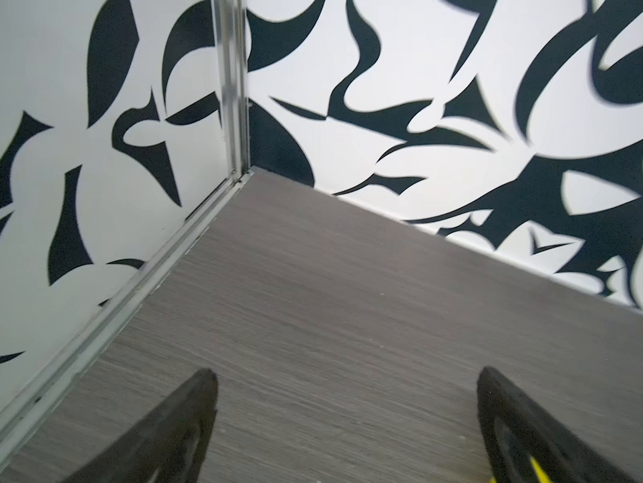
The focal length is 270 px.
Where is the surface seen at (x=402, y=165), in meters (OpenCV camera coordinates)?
(0.143, -0.125, 0.467)

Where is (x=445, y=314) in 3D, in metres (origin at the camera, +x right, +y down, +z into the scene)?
(0.183, 0.101, 0.391)

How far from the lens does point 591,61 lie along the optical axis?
1.045 ft

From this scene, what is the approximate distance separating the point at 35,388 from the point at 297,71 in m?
0.48

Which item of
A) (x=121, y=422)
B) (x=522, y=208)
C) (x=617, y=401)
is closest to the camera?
(x=121, y=422)

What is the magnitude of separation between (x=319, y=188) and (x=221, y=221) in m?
0.20

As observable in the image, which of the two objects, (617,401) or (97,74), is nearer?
(97,74)

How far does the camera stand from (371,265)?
1.405 feet

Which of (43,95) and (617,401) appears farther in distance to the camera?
(617,401)

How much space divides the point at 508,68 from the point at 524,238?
0.928 feet

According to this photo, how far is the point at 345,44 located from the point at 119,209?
36.2 cm

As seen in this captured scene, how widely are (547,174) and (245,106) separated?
50.7 cm

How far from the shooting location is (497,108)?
378 millimetres

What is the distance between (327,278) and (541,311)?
1.194ft

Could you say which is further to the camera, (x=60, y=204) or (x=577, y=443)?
(x=60, y=204)

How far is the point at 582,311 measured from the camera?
17.77 inches

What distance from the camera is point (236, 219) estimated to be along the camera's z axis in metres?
0.44

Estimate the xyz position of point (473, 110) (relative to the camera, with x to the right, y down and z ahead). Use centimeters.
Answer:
(22.7, -18.2, 38.8)

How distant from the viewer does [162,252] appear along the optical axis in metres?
0.41

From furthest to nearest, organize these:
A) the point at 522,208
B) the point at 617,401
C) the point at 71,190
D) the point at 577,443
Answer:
the point at 522,208, the point at 617,401, the point at 71,190, the point at 577,443

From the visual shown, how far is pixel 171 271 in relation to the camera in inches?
14.17

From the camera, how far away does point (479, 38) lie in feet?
1.10

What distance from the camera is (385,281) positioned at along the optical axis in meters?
0.41
